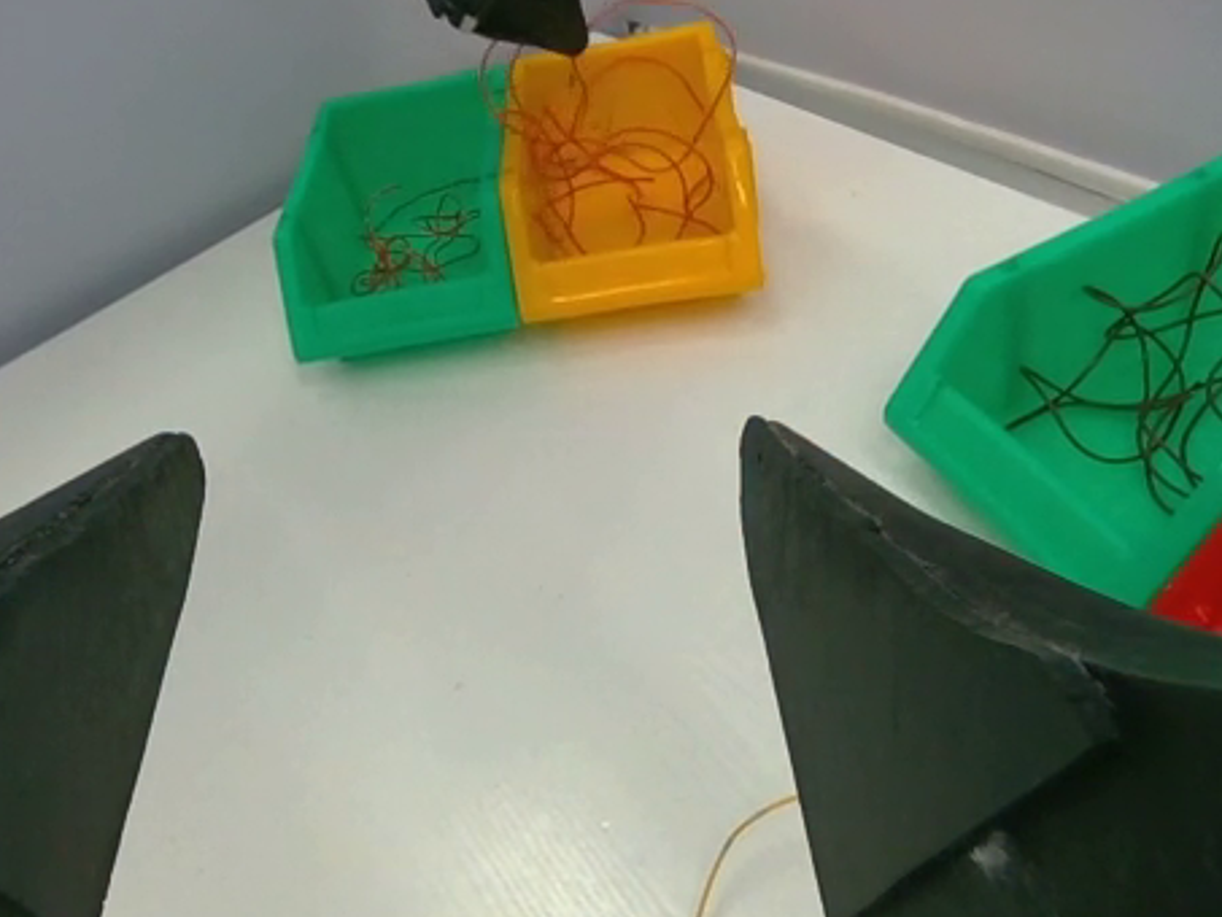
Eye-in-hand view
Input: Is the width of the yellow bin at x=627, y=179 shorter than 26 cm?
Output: Yep.
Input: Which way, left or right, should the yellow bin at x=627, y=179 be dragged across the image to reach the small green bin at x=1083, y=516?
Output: Right.
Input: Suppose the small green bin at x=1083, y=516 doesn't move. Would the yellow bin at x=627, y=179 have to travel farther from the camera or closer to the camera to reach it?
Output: Closer.
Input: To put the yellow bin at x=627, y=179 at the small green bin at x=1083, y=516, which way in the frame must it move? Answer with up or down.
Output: Down.
